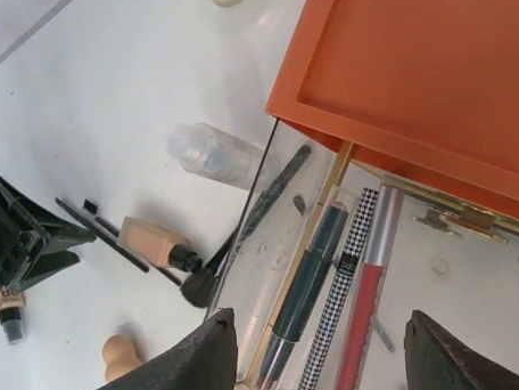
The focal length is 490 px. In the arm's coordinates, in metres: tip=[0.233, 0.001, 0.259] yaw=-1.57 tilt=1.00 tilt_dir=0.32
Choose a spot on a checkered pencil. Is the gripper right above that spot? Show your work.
Checkered pencil: at (356, 237)
Spot straight below the gripper: (469, 294)
Error right in the image ≈ -0.028 m
Error up in the image ≈ 0.032 m
Image right, in the arm's axes = (cos(yaw), sin(yaw)) = (cos(-1.57), sin(-1.57)) = (0.001, -1.000)
Image up, in the arm's axes = (-sin(yaw), cos(yaw)) = (1.000, 0.001)
Move = error right × image right + error up × image up = -0.028 × (0.001, -1.000) + 0.032 × (1.000, 0.001) = (0.032, 0.028) m
Goal = tip + move = (0.233, 0.001) + (0.032, 0.028) = (0.265, 0.029) m
Distance to move = √(0.032² + 0.028²) = 0.043 m
Lined up (within 0.02 m)? 0.043 ≥ 0.02, so no
